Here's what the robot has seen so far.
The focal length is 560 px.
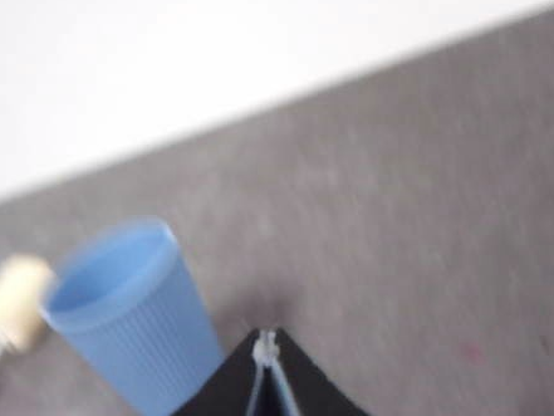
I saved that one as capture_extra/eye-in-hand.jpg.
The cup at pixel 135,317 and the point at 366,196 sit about 10.6 inches from each other.
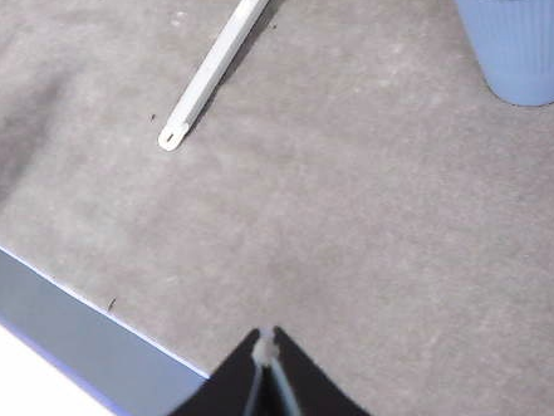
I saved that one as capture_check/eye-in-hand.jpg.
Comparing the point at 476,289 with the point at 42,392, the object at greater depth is the point at 42,392.
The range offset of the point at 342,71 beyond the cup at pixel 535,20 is 6.0 inches.
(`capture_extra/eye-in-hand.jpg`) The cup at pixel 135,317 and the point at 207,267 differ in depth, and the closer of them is the cup at pixel 135,317.
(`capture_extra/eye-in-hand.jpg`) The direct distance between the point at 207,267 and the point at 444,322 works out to 9.1 inches.
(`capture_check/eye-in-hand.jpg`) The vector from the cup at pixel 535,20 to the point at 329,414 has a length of 9.0 inches.
